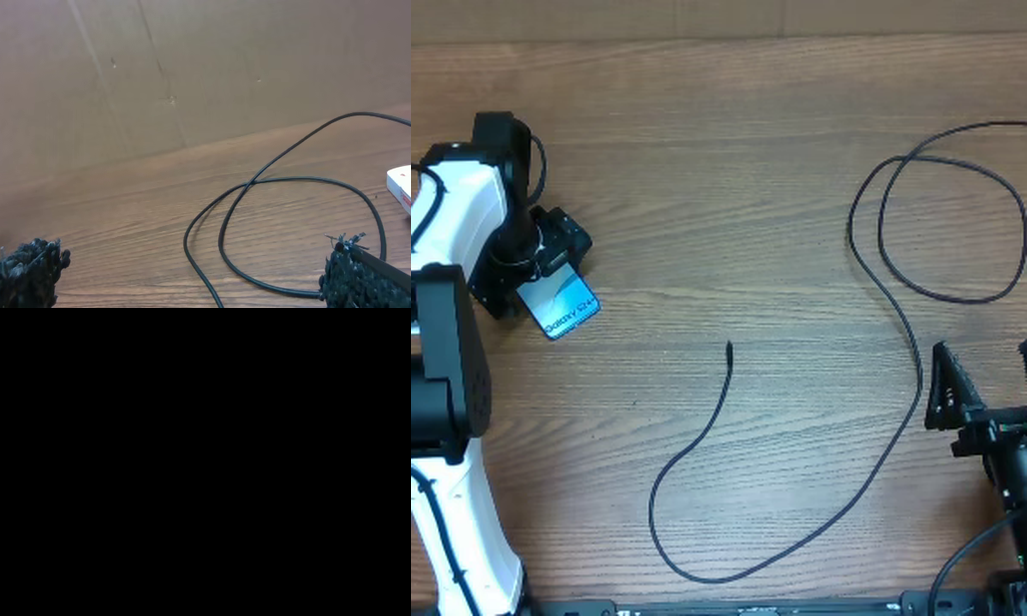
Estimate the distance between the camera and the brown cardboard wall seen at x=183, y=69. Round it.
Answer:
58 cm
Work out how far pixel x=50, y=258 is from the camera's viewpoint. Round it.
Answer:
9 cm
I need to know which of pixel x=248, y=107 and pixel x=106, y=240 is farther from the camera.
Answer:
pixel x=248, y=107
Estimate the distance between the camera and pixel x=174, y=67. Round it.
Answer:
59 cm
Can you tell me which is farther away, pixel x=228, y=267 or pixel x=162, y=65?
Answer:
pixel x=162, y=65
